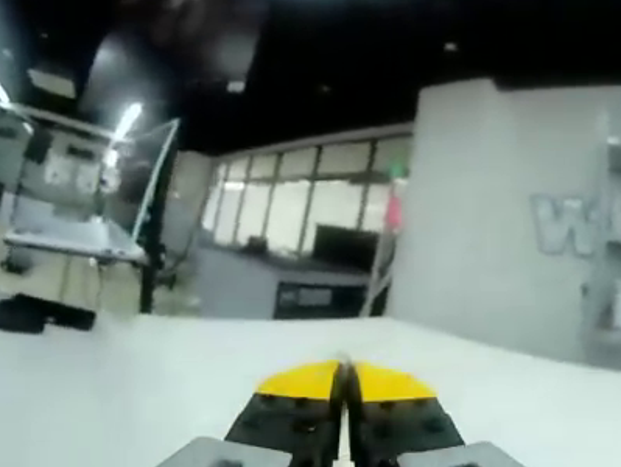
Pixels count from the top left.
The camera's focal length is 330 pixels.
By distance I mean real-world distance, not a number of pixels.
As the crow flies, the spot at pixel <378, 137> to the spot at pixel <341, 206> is 0.93 m.
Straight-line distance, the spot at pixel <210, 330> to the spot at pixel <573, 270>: 2.19 m.
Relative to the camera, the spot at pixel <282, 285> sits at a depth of 2.25 m.
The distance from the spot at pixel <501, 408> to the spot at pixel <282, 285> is 1.90 m.
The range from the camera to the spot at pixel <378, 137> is 3.69 m.
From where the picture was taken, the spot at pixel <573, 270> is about 1.67 m away.
